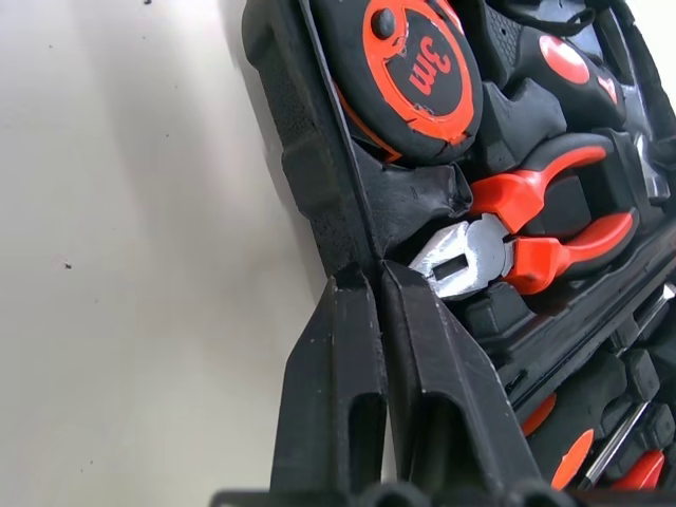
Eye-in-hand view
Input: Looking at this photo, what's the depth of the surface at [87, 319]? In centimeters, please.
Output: Estimated at 8.8 centimeters.
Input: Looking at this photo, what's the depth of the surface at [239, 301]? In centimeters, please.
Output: Estimated at 10.6 centimeters.
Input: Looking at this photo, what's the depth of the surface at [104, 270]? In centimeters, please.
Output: Estimated at 9.1 centimeters.
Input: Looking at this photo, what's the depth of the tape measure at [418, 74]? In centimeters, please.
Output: Estimated at 10.9 centimeters.
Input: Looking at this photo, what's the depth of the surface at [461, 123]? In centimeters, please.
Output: Estimated at 11.7 centimeters.
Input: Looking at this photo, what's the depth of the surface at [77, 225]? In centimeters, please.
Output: Estimated at 9.0 centimeters.
